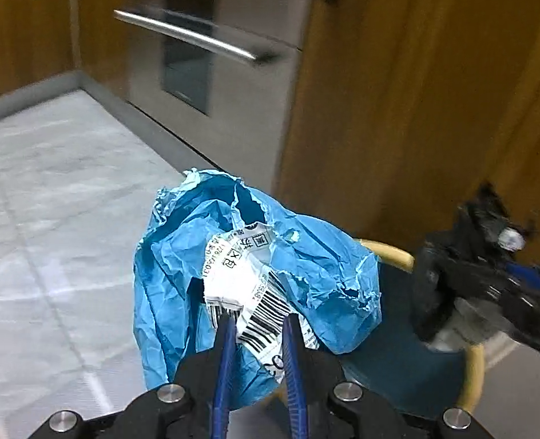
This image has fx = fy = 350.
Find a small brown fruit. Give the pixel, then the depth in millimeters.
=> small brown fruit not found
Find a crumpled blue mailer bag. Give the pixel, then the depth in millimeters.
=> [255, 279], 133mm
